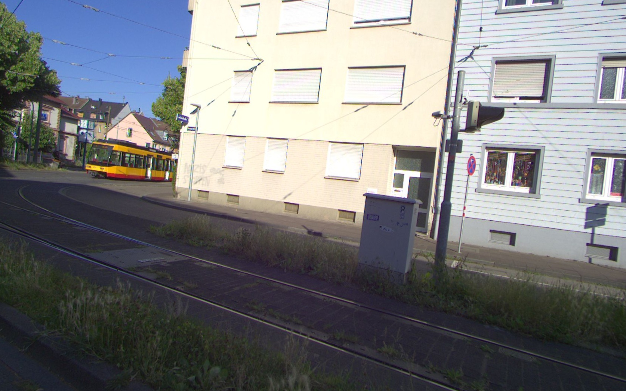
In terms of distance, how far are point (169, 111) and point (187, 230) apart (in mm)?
32782

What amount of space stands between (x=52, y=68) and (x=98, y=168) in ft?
33.9

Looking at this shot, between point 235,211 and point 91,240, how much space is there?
28.6ft

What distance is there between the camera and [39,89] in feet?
95.9

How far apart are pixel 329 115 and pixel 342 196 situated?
333 centimetres

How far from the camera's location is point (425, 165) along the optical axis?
14491 mm

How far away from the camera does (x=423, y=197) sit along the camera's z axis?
47.6 feet

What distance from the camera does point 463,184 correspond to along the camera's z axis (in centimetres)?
1328

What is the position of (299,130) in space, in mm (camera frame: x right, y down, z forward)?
(-576, -2697, 15951)

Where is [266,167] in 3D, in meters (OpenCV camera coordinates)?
(-2.14, -1.20, 16.71)

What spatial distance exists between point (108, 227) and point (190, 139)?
10.6m

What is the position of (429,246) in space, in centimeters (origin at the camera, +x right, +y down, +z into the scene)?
(374, 159, 1196)

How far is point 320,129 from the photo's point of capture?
15.6 meters

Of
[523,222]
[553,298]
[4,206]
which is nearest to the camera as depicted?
[553,298]

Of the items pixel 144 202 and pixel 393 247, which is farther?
pixel 144 202

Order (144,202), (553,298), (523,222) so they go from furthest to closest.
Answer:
(144,202), (523,222), (553,298)

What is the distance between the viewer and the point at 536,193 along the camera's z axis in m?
12.5

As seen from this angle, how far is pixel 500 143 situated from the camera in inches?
505

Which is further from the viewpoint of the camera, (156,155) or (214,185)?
(156,155)

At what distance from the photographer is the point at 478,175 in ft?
42.9

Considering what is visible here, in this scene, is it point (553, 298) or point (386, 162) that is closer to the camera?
point (553, 298)

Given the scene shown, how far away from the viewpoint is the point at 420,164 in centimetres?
1457

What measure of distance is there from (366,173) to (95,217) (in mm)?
9536
